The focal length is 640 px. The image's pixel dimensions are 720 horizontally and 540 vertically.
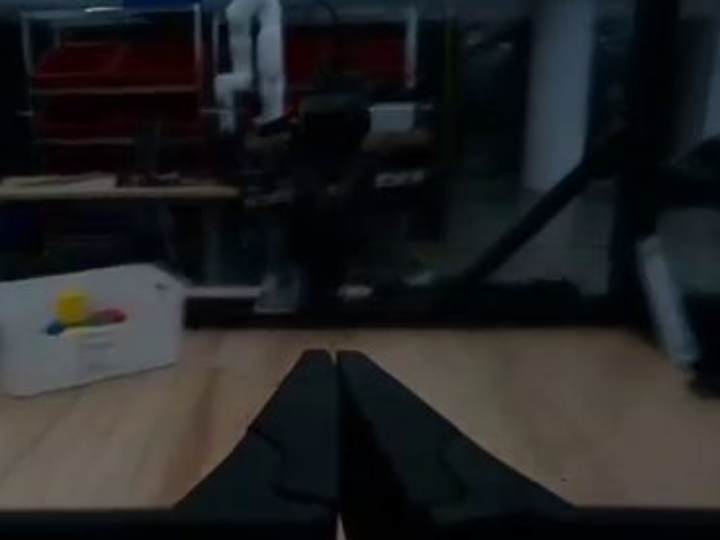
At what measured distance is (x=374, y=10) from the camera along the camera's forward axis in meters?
4.708

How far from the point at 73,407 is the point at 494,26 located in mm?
4887

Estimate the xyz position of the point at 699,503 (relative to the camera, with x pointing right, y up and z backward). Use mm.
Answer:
(222, -155, -445)

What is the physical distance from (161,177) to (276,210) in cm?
264.1

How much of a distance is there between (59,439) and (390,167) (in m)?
0.378

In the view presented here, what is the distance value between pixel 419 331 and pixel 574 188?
243 millimetres

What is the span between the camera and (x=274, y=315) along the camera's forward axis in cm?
76.2

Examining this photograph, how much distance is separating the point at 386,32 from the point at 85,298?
14.539 ft

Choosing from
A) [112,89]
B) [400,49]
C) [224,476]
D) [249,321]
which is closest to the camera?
[224,476]

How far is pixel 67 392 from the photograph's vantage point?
57.4 cm

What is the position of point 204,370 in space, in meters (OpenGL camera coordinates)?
(-0.161, -0.103, -0.635)

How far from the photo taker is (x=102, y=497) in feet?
1.365

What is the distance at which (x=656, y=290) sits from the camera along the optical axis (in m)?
0.735

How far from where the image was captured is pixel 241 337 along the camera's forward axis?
72.5cm

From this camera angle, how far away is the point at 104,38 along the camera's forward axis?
3.688 meters

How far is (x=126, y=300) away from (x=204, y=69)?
333.9 centimetres

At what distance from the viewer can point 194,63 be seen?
3732 mm

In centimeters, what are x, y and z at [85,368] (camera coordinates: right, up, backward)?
(-26.7, -9.6, -58.6)

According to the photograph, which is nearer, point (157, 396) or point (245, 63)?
point (157, 396)

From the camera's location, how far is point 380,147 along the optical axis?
0.604 metres

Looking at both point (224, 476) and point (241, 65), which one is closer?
point (224, 476)

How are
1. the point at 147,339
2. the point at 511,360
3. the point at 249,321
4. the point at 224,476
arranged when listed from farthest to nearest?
the point at 249,321 → the point at 511,360 → the point at 147,339 → the point at 224,476

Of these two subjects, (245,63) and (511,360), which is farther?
(245,63)
